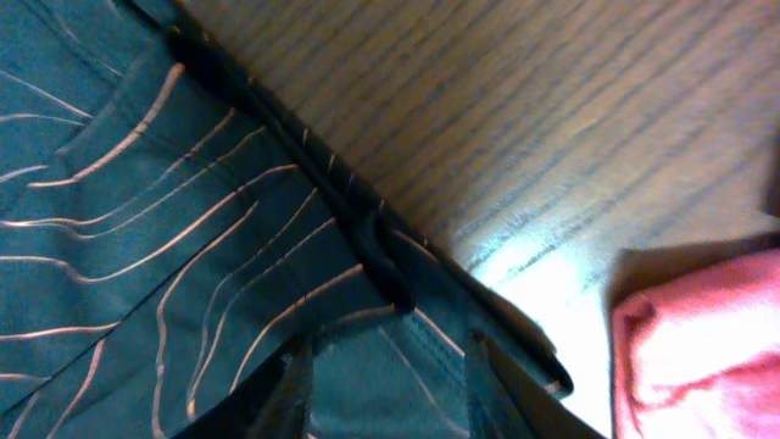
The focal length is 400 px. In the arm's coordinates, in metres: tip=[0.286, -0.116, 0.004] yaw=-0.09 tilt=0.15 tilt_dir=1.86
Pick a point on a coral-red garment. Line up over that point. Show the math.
Coral-red garment: at (695, 324)
Spot straight below the gripper: (389, 321)
Offset right in the image ≈ 0.074 m
Offset up in the image ≈ 0.010 m
Image right, in the arm's axes = (cos(yaw), sin(yaw)) = (cos(-0.09), sin(-0.09)) = (0.996, -0.090)
Image up, in the arm's axes = (-sin(yaw), cos(yaw)) = (0.090, 0.996)
Move = offset right · image right + offset up · image up = 0.074 · (0.996, -0.090) + 0.010 · (0.090, 0.996) = (0.075, 0.003) m
Target = tip + move = (0.286, -0.116) + (0.075, 0.003) = (0.361, -0.113) m
Distance to move = √(0.075² + 0.003²) = 0.075 m
Already lined up (within 0.02 m)? 0.075 ≥ 0.02, so no
